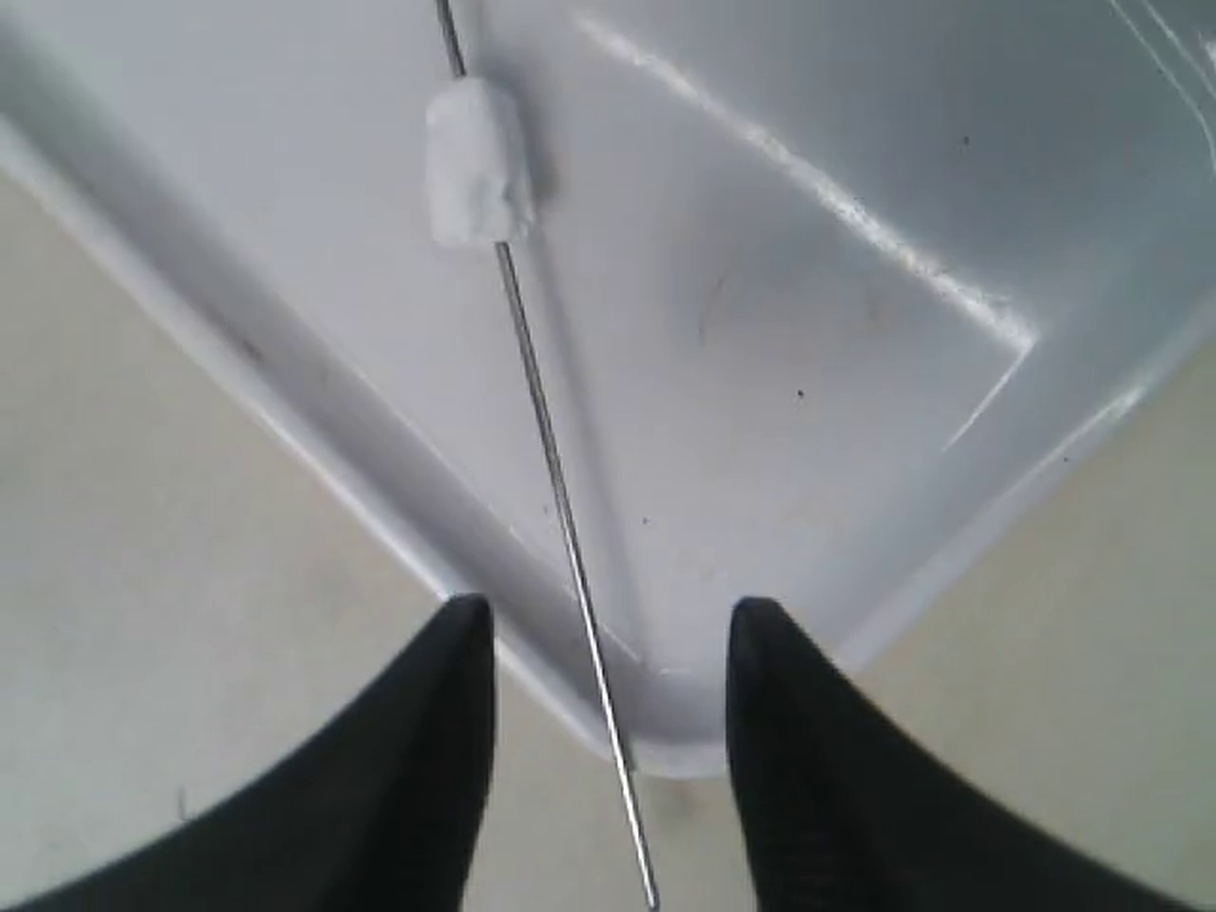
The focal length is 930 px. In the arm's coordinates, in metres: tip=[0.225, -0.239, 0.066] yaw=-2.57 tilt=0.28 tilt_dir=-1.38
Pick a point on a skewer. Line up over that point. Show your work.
Skewer: pixel (553, 458)
Going straight down, the gripper lands at: (576, 537)
Gap right in the picture ≈ -0.005 m
Gap up in the picture ≈ 0.016 m
Picture right, in the arm's axes = (cos(yaw), sin(yaw)) = (cos(-2.57), sin(-2.57)) = (-0.841, -0.541)
Picture up, in the arm's axes = (-sin(yaw), cos(yaw)) = (0.541, -0.841)
Move = gap right × picture right + gap up × picture up = -0.005 × (-0.841, -0.541) + 0.016 × (0.541, -0.841) = (0.013, -0.011) m
Target = tip + move = (0.225, -0.239) + (0.013, -0.011) = (0.238, -0.250) m
Length of the move = √(0.013² + (-0.011)²) = 0.017 m
Already lined up (within 0.02 m)? 0.017 < 0.02, so yes
